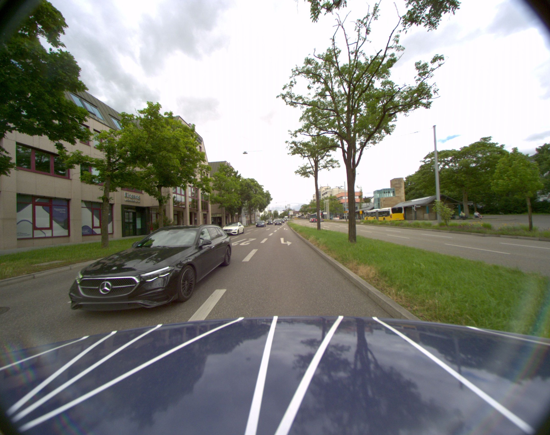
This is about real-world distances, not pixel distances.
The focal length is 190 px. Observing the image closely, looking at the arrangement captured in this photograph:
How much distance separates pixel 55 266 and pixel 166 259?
6715 millimetres

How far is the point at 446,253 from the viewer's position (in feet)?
26.8

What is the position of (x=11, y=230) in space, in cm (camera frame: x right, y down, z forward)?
(-1626, 65, 1186)

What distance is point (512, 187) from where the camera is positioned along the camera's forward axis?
41.4ft

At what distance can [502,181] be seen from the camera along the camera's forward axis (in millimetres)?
13756

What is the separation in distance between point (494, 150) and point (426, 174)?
8.29 m

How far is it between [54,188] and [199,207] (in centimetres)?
1646

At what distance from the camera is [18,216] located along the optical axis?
12.4 metres

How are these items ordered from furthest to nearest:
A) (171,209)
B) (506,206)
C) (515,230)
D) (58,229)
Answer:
(506,206) > (171,209) > (58,229) > (515,230)

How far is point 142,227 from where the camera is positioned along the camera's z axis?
22.8 m

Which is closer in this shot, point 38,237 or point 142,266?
point 142,266

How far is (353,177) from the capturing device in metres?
9.86

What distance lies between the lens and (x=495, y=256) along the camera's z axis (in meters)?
7.72

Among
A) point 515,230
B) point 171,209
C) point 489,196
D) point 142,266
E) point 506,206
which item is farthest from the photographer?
point 489,196

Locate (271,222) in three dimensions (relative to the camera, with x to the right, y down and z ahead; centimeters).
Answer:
(-147, 76, 5979)

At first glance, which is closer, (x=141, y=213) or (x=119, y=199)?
(x=119, y=199)

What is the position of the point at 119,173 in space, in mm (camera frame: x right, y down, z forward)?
(-9708, -2864, 12001)

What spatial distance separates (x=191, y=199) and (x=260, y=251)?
844 inches

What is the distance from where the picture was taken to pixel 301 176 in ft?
68.0

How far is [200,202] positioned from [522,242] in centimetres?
3260

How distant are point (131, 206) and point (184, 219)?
6493mm

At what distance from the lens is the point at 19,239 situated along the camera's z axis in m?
12.5
